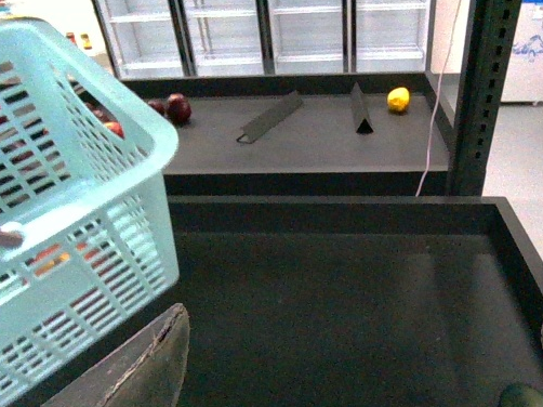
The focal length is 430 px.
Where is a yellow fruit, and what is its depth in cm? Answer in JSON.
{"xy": [398, 99], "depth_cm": 131.9}
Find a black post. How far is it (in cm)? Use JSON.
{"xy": [487, 69], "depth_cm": 67.5}
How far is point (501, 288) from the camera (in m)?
0.689
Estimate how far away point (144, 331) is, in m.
0.084
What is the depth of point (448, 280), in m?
0.710
